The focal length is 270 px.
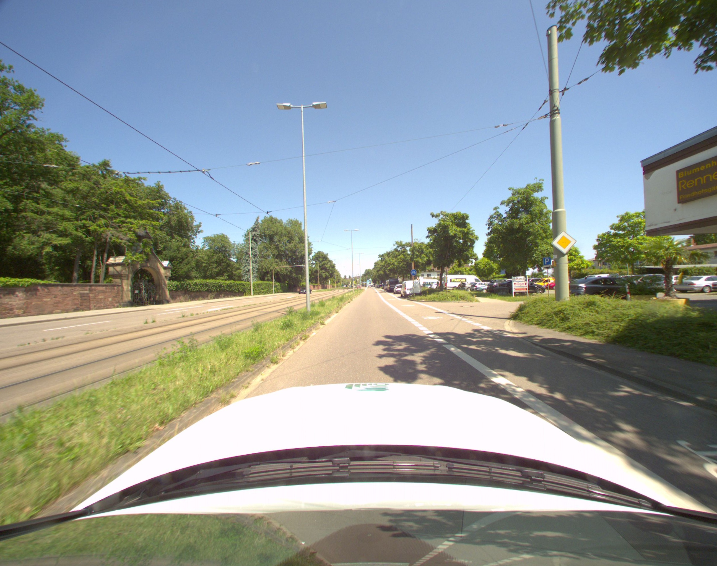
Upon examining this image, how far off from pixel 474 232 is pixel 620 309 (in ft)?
57.7

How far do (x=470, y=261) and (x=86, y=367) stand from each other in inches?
974

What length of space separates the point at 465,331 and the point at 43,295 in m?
24.4

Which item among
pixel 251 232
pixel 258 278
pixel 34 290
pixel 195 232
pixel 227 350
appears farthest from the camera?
pixel 258 278

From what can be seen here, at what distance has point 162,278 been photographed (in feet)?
85.3

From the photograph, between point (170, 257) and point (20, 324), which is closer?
point (20, 324)

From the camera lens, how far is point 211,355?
17.2ft

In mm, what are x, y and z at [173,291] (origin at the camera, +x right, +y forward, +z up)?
(-19493, 27493, -1035)

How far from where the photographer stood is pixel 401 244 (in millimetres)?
49637

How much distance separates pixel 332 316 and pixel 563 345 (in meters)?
9.17

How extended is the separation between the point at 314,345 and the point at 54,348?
7.83m

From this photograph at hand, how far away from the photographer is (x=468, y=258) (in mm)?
24503

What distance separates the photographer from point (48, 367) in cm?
567

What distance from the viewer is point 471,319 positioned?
11.4m

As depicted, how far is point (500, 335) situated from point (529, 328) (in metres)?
1.51

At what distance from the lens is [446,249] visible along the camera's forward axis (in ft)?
83.0

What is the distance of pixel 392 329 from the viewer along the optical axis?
9.22 metres

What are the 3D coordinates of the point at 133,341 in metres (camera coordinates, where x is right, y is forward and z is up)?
(-7.19, 8.40, -1.86)

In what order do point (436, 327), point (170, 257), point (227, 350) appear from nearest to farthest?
point (227, 350) → point (436, 327) → point (170, 257)

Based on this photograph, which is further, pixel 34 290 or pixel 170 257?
pixel 170 257

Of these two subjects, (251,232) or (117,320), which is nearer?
(117,320)

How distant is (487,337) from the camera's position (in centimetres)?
773

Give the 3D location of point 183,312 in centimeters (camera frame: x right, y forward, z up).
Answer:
(-1241, 1852, -214)
